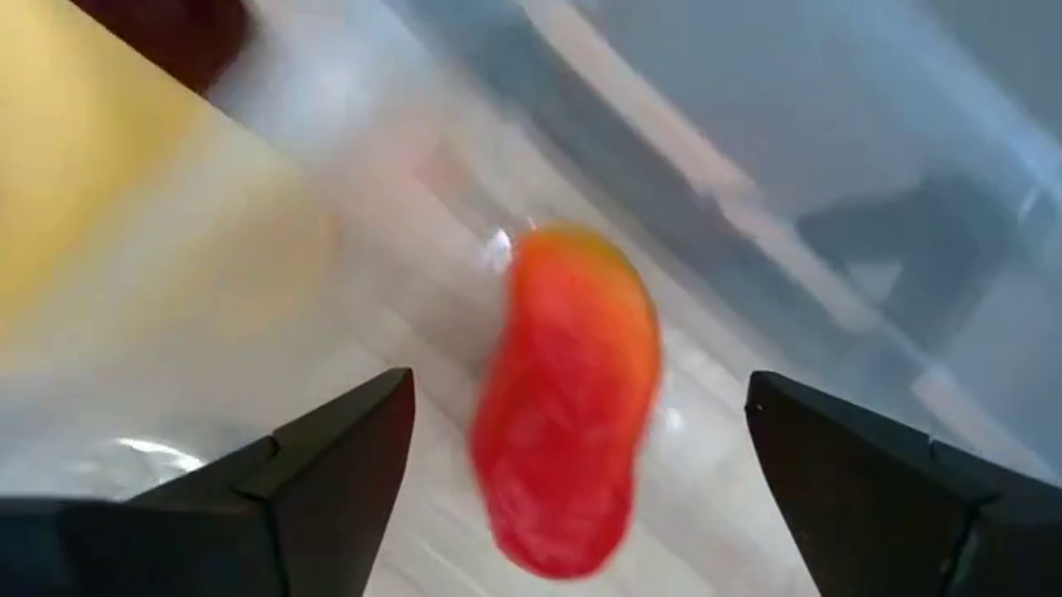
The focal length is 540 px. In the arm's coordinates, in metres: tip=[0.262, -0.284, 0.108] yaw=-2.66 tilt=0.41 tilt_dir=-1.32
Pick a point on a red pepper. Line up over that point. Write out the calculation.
Red pepper: at (566, 403)
Where the gripper would land: (538, 361)
Gap right in the picture: about 0.010 m
Gap up in the picture: about -0.014 m
Picture right, in the arm's axes = (cos(yaw), sin(yaw)) = (cos(-2.66), sin(-2.66)) = (-0.886, -0.463)
Picture up, in the arm's axes = (-sin(yaw), cos(yaw)) = (0.463, -0.886)
Move = gap right * picture right + gap up * picture up = 0.010 * (-0.886, -0.463) + (-0.014) * (0.463, -0.886) = (-0.015, 0.008) m
Target = tip + move = (0.262, -0.284) + (-0.015, 0.008) = (0.247, -0.276) m
Distance to move = sqrt((-0.015)^2 + 0.008^2) = 0.017 m
Lined up before the move (within 0.02 m)? 0.017 < 0.02, so yes
